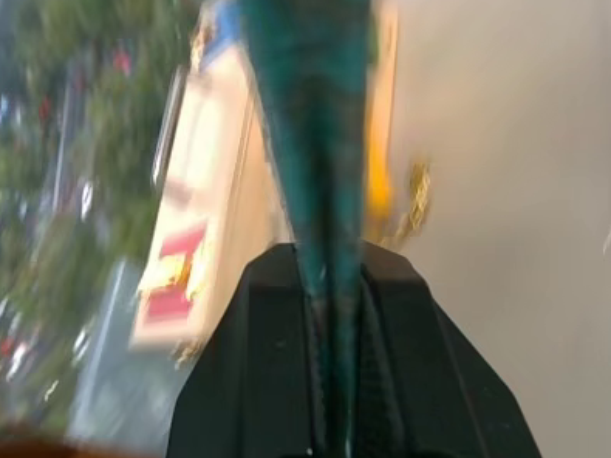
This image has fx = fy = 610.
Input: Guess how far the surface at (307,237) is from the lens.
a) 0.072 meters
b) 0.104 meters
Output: a)
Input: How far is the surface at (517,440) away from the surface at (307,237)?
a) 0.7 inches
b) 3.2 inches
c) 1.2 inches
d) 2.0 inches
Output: c)
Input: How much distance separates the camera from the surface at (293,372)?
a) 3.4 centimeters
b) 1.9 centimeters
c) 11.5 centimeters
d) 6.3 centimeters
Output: d)
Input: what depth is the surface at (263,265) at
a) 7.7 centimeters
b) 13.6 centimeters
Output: a)
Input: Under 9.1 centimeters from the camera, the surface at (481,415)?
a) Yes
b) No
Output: a)
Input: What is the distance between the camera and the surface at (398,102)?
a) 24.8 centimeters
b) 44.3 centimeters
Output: b)
